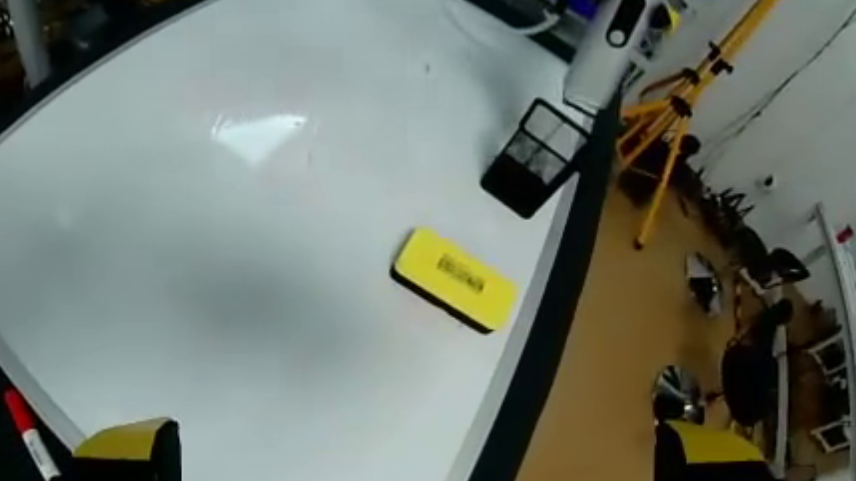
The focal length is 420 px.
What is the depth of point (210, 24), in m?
0.459
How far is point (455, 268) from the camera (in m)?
0.370
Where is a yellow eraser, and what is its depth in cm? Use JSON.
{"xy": [435, 268], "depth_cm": 36.5}
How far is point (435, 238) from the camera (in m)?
0.377
